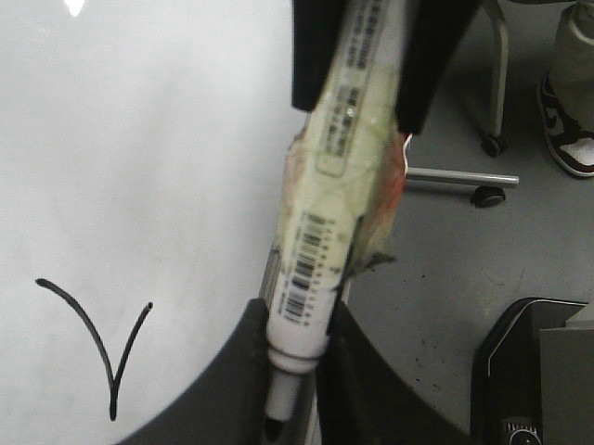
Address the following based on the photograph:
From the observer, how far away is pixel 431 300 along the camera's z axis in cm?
105.8

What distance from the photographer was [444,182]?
114.4 cm

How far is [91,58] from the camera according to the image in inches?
7.93

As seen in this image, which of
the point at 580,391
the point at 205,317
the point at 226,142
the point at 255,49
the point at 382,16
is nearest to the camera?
the point at 382,16

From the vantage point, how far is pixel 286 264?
9.6 centimetres

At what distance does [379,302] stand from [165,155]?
0.932m

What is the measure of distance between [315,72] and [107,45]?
15.5cm

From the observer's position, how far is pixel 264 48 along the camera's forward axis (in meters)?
0.269

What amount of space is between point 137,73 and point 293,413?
0.562 feet

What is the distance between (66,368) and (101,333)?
1.8 centimetres

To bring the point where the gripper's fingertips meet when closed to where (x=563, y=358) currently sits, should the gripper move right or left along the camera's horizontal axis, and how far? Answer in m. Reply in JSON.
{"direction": "right", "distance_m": 0.413}

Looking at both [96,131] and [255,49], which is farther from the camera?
[255,49]

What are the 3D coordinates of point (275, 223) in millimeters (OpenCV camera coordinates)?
(-13, 11, 258)

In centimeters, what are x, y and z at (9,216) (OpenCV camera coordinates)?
(-10.9, 0.5, 17.5)

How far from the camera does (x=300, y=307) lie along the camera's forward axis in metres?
0.095

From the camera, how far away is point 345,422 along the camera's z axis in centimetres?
7.5

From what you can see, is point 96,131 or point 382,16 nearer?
point 382,16

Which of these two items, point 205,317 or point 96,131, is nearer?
point 96,131

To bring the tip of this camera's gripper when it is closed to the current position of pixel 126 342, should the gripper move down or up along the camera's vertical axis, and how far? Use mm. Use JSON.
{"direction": "down", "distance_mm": 26}

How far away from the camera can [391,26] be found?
0.083 m

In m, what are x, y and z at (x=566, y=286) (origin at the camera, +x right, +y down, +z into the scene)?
(0.600, 0.183, 1.030)

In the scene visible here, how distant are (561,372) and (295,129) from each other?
67.3 cm

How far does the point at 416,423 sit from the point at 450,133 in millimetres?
1246

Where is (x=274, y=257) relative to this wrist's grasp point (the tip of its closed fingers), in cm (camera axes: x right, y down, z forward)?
(-1.1, -0.6, 11.8)

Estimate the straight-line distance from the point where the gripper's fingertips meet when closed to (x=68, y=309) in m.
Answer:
0.113

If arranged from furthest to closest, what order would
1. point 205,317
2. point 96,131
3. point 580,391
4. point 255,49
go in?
1. point 580,391
2. point 255,49
3. point 205,317
4. point 96,131

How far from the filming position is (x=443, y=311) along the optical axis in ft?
3.419
